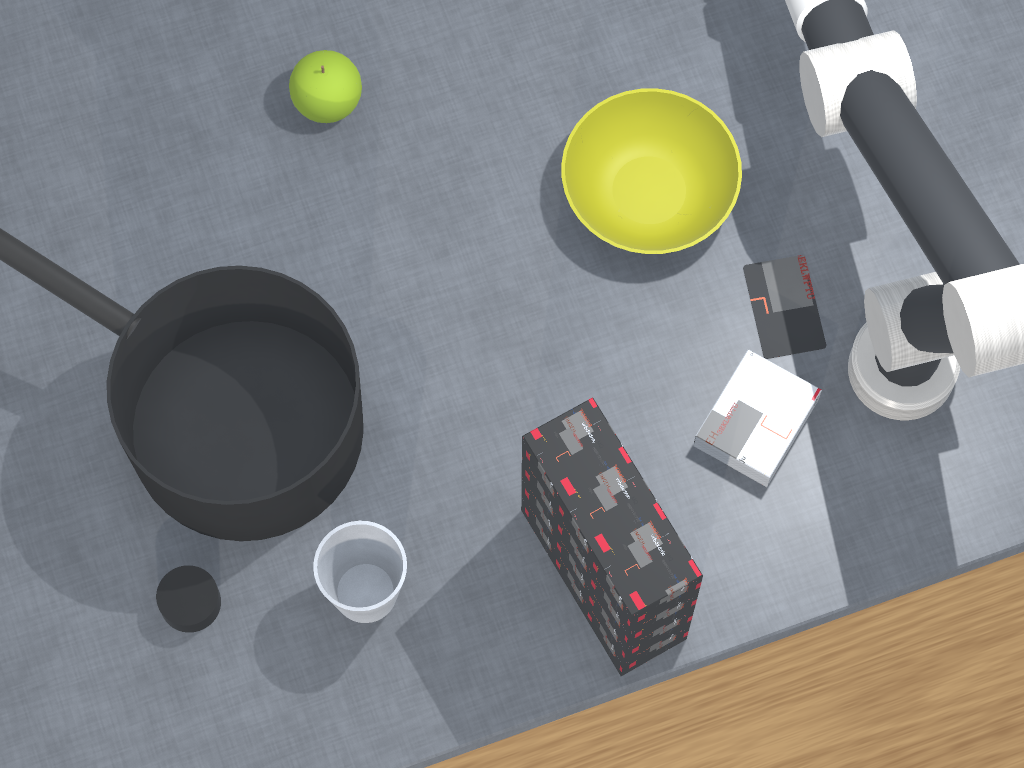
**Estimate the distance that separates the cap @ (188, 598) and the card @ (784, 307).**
0.55 m

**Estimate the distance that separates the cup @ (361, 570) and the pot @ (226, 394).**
0.19 m

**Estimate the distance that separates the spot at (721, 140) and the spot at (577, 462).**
0.40 m

